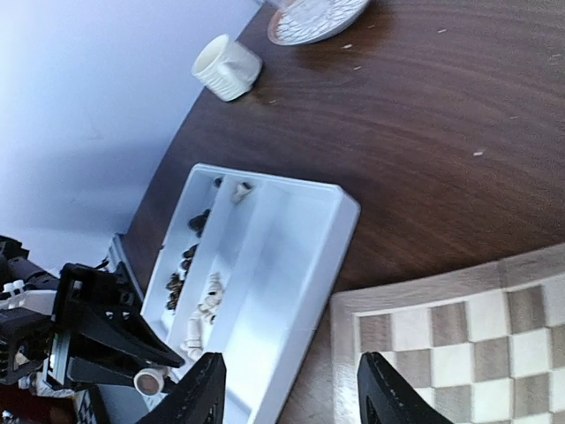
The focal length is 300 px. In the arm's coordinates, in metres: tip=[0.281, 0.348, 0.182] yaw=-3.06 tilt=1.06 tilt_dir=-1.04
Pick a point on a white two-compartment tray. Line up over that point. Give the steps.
White two-compartment tray: at (275, 246)
Spot straight below the gripper: (412, 353)
Gap right in the picture ≈ -0.141 m
Gap up in the picture ≈ 0.126 m
Picture right, in the arm's axes = (cos(yaw), sin(yaw)) = (cos(-3.06), sin(-3.06)) = (-0.997, -0.082)
Picture up, in the arm's axes = (-sin(yaw), cos(yaw)) = (0.082, -0.997)
Move = gap right · picture right + gap up · picture up = -0.141 · (-0.997, -0.082) + 0.126 · (0.082, -0.997) = (0.151, -0.114) m
New position = tip + move = (0.281, 0.348) + (0.151, -0.114) = (0.432, 0.234) m
Distance to move = √(0.151² + (-0.114)²) = 0.189 m
Lined up before the move (within 0.02 m)? 0.189 ≥ 0.02, so no
